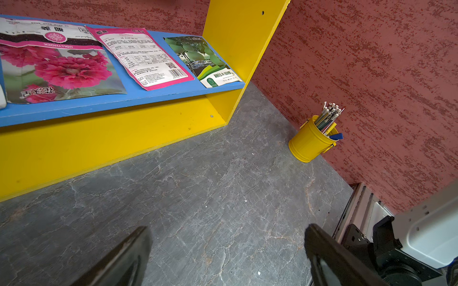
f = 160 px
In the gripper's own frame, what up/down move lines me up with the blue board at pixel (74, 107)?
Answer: 3.5 centimeters up
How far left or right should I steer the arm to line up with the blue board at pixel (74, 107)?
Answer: 18.5 centimeters to the left
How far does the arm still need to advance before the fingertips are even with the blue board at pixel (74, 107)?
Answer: ~12.8 centimeters
